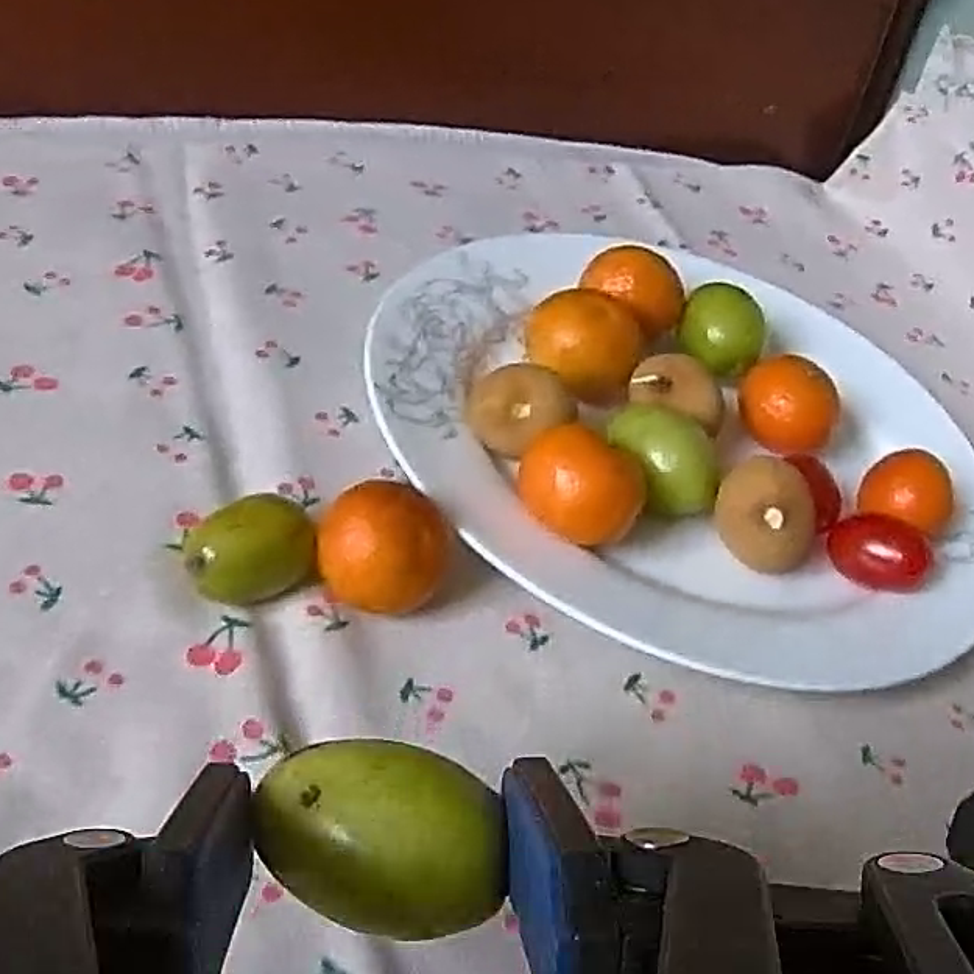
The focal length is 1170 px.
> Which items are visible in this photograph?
Visible items include orange, green, brown and red fruits, a white plate, a patterned tablecloth, a brown surface in the background and a dark gripper.
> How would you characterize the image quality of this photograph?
The image is adequately lit and the main objects are discernible, although fine detail appears somewhat soft.
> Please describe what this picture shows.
A gripper holds a green oval fruit above a cherry-patterned cloth, with two further fruits resting on the cloth and a plate of assorted fruits nearby.
> How wide is the small green fruit located at (248,547), so I know how far to open the claw in cm? Leave out the unit.
3.1
